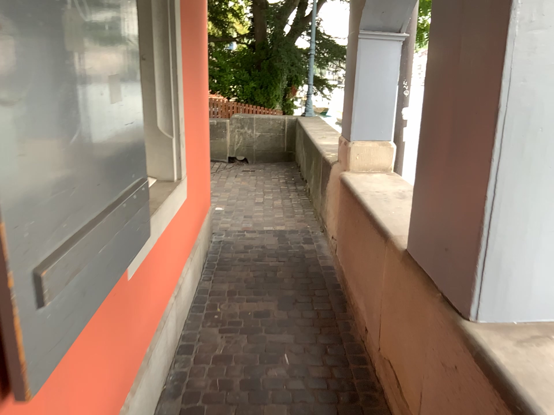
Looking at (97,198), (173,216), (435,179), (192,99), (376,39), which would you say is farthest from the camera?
(376,39)

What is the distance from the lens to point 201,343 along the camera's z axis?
242 cm

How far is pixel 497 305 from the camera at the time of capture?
1.33 meters

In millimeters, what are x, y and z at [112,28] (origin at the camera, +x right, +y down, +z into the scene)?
(-426, -479, 1233)

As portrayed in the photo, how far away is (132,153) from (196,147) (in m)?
1.56

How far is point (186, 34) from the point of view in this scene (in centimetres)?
259

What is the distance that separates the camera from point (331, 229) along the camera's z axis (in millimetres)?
3793

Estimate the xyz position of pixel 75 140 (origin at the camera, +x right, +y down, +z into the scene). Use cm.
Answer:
(-42, -14, 99)

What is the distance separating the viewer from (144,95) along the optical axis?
2383 millimetres

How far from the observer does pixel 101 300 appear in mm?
1203

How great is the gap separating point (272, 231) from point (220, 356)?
77.6 inches

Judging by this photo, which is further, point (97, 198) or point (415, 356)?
point (415, 356)

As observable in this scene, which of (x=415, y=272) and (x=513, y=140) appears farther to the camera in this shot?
(x=415, y=272)

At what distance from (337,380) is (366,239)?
2.45 feet

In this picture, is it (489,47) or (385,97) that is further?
(385,97)

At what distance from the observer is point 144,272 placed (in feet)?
6.00

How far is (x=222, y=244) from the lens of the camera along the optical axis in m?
3.82

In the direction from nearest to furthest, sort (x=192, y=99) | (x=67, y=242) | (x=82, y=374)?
1. (x=67, y=242)
2. (x=82, y=374)
3. (x=192, y=99)

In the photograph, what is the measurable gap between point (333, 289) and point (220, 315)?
797 mm

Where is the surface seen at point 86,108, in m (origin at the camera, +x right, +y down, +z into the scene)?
(-0.42, -0.23, 1.04)

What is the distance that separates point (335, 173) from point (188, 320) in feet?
5.71

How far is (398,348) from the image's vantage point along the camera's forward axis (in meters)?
1.84

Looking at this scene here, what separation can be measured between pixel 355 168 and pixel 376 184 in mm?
435
